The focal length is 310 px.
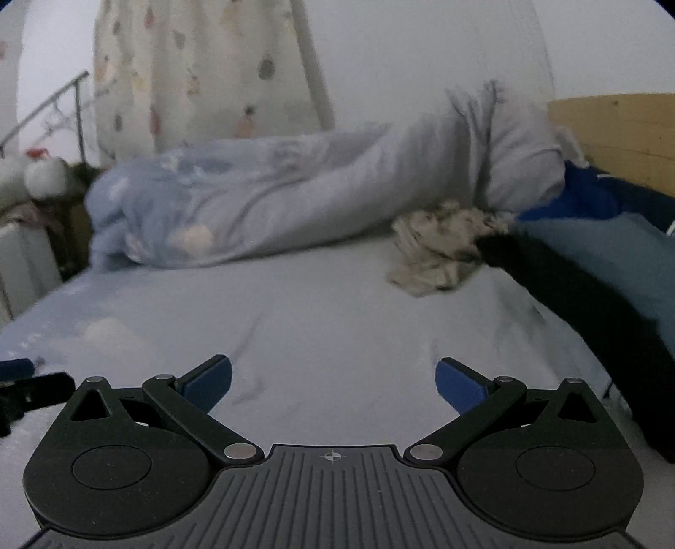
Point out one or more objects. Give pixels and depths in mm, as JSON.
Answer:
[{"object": "rolled blue duvet", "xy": [295, 203], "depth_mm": 632}]

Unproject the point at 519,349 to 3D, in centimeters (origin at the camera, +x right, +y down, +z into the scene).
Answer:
(19.6, 7.0, 29.0)

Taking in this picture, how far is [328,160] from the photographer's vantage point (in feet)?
2.692

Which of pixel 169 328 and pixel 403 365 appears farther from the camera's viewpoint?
pixel 169 328

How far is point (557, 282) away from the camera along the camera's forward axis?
0.815ft

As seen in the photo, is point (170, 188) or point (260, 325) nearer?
point (260, 325)

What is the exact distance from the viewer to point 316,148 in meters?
0.821

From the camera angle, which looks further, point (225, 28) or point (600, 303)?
point (225, 28)

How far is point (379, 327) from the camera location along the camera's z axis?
37.3 cm

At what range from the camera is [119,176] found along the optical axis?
0.792 meters

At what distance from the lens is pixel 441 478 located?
0.157 feet

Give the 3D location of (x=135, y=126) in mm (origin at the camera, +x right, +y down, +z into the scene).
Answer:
(-921, -729, 1133)

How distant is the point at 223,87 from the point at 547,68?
136.2 centimetres

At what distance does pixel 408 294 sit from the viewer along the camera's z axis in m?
0.442

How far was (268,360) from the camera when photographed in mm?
339

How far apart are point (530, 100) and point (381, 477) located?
0.887 metres

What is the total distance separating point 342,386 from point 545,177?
683 mm

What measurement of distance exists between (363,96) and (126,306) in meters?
1.047
